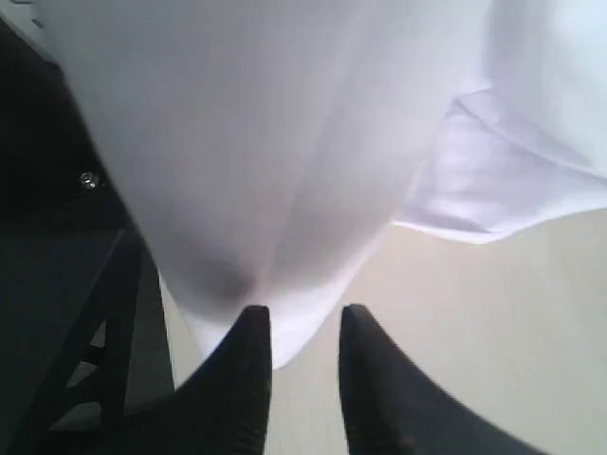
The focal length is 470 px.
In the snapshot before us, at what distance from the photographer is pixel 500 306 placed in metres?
0.209

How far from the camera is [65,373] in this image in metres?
0.285

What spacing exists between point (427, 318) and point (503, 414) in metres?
0.048

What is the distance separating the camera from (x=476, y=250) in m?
0.222

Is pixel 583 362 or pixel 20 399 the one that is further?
pixel 20 399

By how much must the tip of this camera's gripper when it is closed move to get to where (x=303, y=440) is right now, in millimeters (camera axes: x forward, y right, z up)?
(91, -1, -68)

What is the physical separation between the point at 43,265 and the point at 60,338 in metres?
0.042

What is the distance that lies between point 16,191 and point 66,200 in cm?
2.7

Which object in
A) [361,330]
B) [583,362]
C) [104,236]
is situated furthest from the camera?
[104,236]

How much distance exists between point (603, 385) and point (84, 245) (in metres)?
0.262

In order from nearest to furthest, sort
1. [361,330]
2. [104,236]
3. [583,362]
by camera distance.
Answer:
[361,330], [583,362], [104,236]

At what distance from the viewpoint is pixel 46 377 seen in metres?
0.268

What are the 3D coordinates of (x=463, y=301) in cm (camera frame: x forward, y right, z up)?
(21.3, 7.3, -4.1)

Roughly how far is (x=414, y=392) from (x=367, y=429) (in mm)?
13

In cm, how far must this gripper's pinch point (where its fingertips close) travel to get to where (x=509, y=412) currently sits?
12.3

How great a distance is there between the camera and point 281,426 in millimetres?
216

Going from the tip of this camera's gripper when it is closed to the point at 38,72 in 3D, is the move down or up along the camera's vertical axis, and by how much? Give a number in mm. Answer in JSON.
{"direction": "up", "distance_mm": 108}

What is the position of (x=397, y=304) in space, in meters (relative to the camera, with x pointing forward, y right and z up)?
(0.220, 0.045, -0.043)

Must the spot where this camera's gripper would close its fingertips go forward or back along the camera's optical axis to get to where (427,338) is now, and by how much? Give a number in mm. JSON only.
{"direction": "forward", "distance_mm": 92}

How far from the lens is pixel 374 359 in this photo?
0.089m

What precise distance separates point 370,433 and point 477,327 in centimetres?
14.5

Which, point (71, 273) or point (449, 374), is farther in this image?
point (71, 273)

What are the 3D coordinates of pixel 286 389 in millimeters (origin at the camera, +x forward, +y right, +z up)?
(221, -7, -83)

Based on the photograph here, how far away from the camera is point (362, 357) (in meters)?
0.089

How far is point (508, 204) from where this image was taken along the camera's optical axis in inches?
7.92

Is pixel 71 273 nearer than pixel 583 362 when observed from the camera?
No

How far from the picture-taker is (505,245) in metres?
0.220
